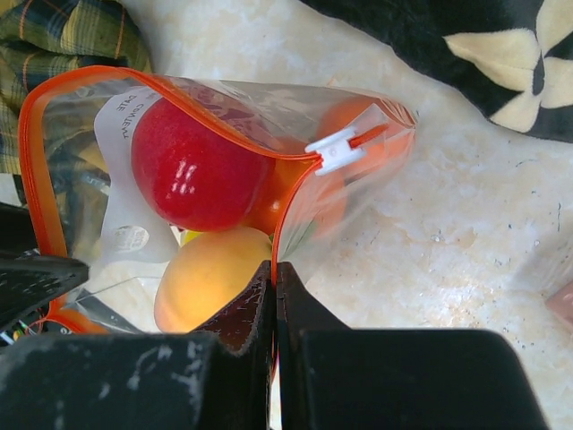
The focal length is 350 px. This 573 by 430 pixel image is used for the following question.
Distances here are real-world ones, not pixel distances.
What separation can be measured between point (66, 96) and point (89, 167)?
0.038m

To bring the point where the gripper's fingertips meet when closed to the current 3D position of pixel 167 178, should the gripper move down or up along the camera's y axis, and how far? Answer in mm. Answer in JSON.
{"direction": "up", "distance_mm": 39}

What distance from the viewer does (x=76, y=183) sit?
0.168m

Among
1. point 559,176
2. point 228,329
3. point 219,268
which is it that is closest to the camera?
point 228,329

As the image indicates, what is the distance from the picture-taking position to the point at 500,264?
0.317 metres

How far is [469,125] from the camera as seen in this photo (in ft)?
1.055

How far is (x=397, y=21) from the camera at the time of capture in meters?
0.273

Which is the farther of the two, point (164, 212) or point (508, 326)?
point (508, 326)

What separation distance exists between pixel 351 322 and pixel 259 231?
195 millimetres

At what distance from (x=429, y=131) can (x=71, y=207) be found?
0.300 metres

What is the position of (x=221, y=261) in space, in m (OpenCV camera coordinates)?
(-0.034, 0.023, 0.185)

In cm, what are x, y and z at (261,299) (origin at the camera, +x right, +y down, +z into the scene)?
(-0.7, 2.3, 9.8)

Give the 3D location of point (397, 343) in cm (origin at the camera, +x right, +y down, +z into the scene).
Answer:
(1.1, 1.2, 3.4)

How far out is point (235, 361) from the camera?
0.135ft

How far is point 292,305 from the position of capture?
0.307ft

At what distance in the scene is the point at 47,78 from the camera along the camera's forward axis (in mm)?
338

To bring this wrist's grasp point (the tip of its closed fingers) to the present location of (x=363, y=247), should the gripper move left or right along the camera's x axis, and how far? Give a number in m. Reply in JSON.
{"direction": "right", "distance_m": 0.080}

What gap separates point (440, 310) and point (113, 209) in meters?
0.295

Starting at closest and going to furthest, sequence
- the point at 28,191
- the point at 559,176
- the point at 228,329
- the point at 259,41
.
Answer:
the point at 228,329 < the point at 28,191 < the point at 559,176 < the point at 259,41

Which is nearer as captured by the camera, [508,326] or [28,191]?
[28,191]

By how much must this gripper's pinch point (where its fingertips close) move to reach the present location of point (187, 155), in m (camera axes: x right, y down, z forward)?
(-0.042, -0.049, 0.012)

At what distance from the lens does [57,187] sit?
0.528 feet

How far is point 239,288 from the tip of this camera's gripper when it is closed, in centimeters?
3.9

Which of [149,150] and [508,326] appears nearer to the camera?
[149,150]

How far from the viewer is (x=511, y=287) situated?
0.315m

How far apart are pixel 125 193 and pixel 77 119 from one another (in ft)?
0.150
